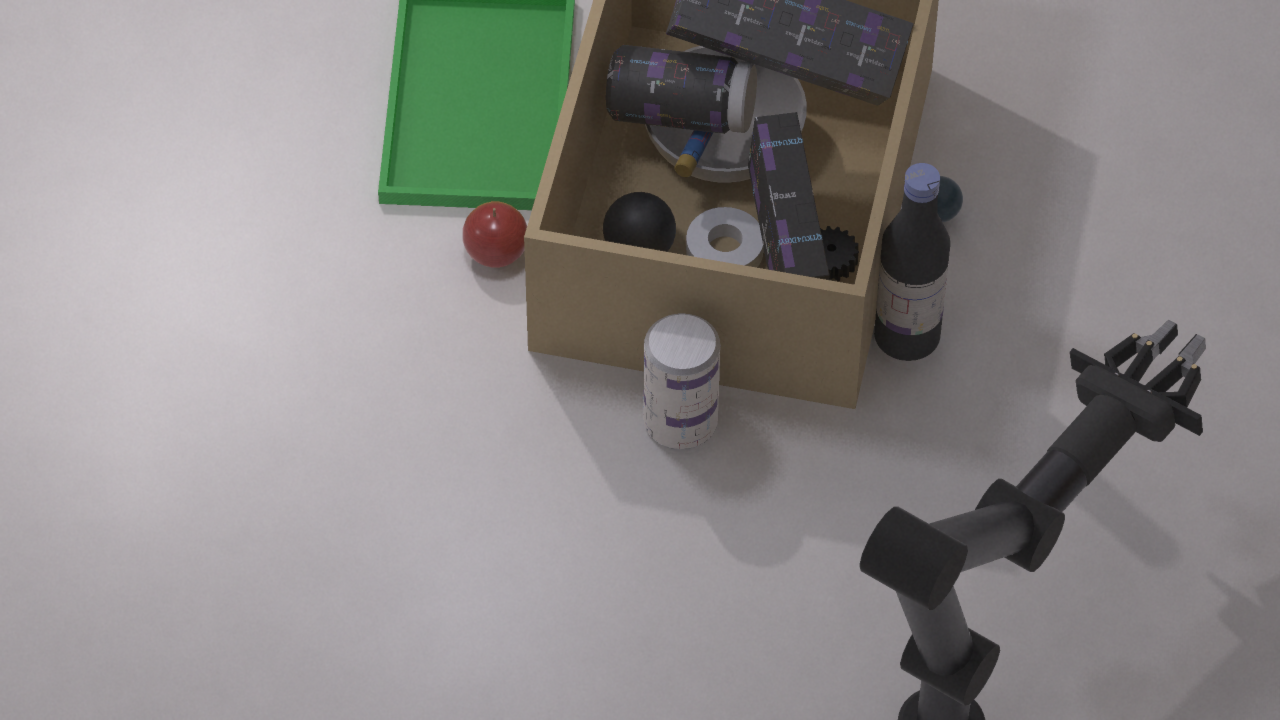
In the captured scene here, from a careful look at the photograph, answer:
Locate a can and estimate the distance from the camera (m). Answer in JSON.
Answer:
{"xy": [681, 381], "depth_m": 3.515}

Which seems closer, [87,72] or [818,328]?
[818,328]

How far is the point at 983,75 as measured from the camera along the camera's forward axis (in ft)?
12.641

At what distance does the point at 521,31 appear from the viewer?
387.9 centimetres

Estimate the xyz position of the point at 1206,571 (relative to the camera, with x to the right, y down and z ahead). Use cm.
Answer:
(49.2, 18.4, 353.3)

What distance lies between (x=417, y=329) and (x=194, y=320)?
202mm

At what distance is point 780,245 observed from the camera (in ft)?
11.738

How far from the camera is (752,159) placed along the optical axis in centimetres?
368.0

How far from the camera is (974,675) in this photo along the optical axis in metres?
3.288

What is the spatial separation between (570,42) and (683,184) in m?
0.191

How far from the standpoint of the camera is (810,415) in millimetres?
3627

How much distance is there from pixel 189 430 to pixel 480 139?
41.3 centimetres

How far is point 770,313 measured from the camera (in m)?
3.541

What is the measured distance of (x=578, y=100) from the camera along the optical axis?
3628 mm

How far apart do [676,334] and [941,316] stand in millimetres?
262

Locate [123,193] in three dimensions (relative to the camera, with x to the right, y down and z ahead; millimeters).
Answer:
(-478, -154, 3769)

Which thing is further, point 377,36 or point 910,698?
point 377,36
